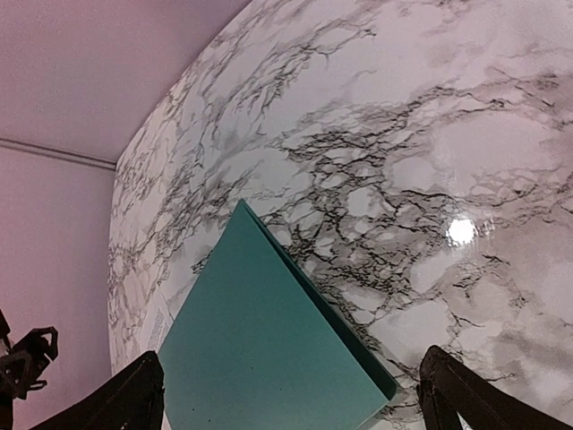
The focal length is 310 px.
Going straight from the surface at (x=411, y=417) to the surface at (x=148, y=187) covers 0.570 m.
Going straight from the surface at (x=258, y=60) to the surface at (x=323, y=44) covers 0.109 m.
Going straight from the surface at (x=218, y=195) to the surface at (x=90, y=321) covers 0.694 m.
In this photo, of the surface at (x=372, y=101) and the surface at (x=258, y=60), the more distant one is the surface at (x=258, y=60).
